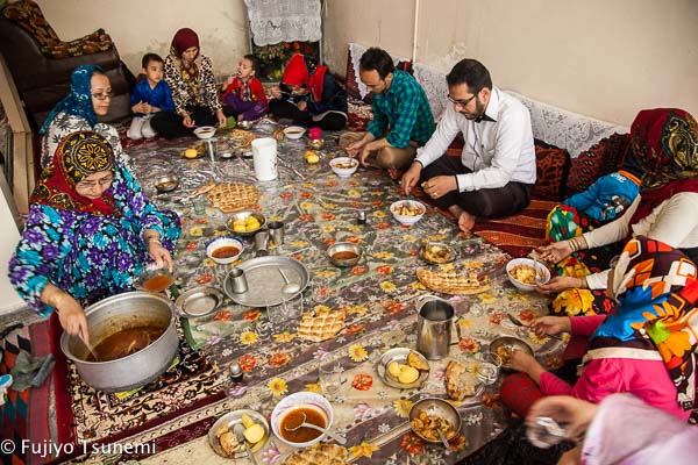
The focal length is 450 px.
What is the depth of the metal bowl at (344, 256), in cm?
267.2
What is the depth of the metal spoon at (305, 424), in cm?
158.9
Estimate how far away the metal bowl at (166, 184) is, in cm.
358.7
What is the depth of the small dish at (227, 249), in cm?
266.3
